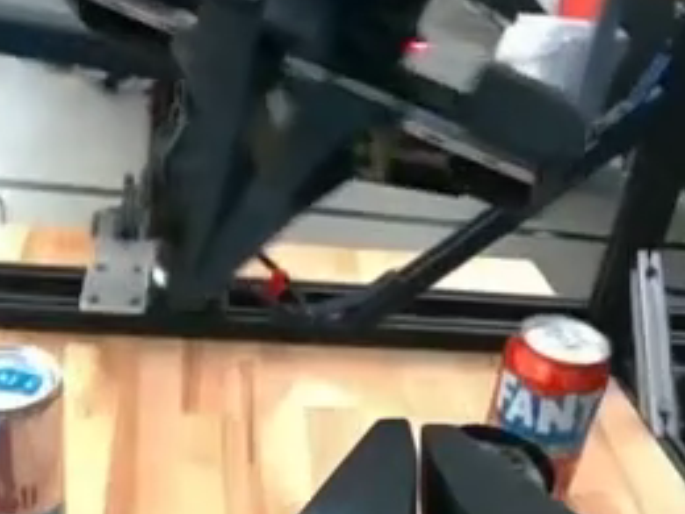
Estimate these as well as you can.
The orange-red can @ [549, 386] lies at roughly 506 millimeters from the camera.
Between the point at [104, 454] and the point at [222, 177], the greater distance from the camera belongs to the point at [104, 454].
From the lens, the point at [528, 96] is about 261 millimeters away.
